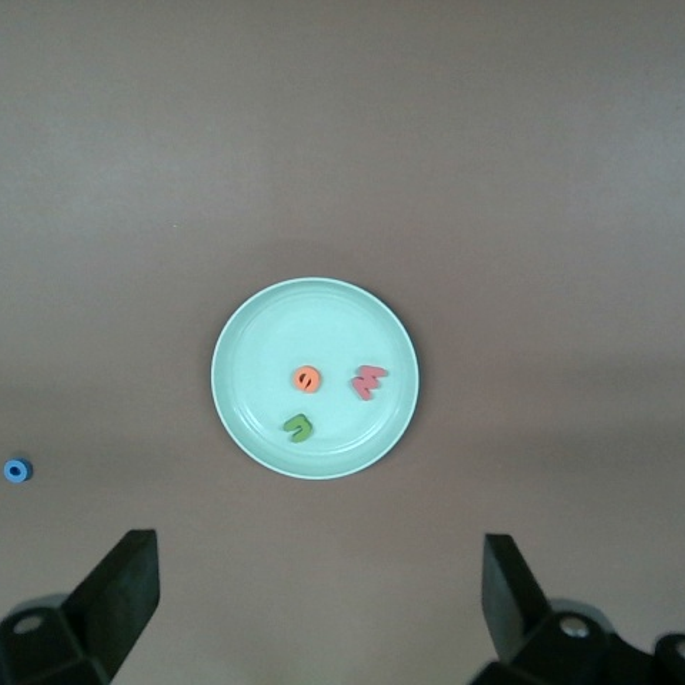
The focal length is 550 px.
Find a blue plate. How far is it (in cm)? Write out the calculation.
Location: (324, 324)
Endpoints: (211, 378), (418, 378)
Span in the image = 418 − 211 = 207 px
Real span ≈ 19.8 cm
Distance from the camera = focal length × real span / span in the image = 550 × 19.8 / 207 = 52.6 cm
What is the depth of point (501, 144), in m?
0.505
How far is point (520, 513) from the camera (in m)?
0.566
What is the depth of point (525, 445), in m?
0.553
